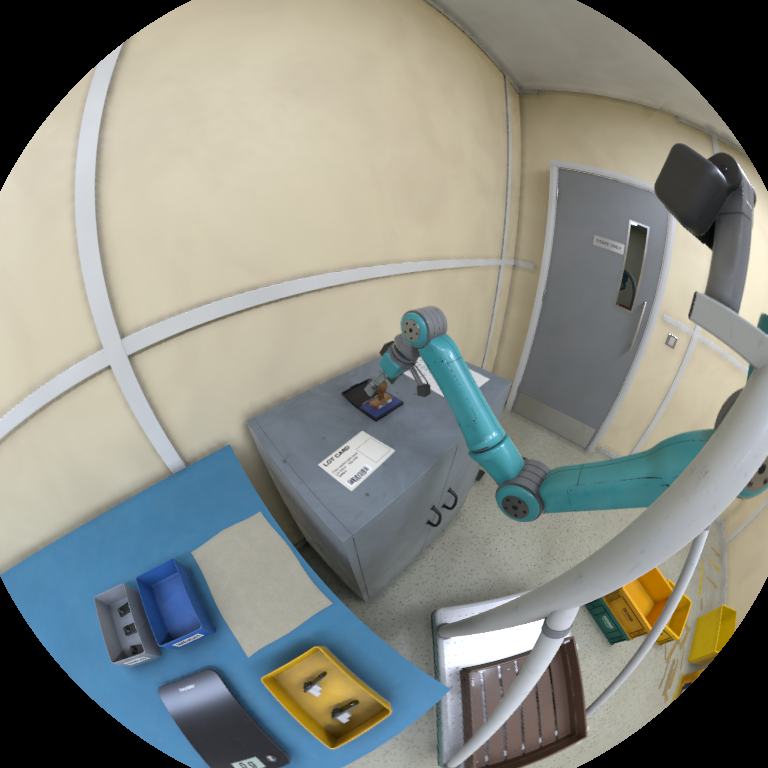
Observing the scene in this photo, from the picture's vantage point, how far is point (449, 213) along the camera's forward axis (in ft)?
3.08

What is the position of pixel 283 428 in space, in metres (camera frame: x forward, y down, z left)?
(0.643, 0.118, 0.265)

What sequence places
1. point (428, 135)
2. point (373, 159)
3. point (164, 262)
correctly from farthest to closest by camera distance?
point (428, 135) > point (373, 159) > point (164, 262)

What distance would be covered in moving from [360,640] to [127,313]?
0.77 meters

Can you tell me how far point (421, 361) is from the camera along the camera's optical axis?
0.95 meters

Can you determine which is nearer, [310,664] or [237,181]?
[310,664]

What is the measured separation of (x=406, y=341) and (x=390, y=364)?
7.5 centimetres

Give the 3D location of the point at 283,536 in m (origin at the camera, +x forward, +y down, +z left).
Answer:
(0.441, 0.313, 0.207)

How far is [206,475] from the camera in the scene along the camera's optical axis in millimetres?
543

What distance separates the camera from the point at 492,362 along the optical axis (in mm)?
2127

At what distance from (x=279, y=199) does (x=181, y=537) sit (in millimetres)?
830

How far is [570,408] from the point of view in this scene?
5.459 feet

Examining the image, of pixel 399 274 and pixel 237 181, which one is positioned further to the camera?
pixel 399 274

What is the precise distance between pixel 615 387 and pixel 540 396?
0.64 meters

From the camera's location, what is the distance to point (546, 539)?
3.636ft

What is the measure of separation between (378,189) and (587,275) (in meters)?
1.47

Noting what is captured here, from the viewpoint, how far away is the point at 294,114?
0.37 metres

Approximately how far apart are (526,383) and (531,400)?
15.5 centimetres

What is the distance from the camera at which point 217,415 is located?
23.90 inches

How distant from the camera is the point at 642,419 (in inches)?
49.93

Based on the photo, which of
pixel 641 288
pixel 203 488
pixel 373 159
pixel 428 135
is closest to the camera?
pixel 203 488

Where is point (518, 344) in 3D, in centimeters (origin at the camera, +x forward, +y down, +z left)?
(192.4, -32.6, -110.9)

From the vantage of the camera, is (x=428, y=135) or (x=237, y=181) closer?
(x=237, y=181)
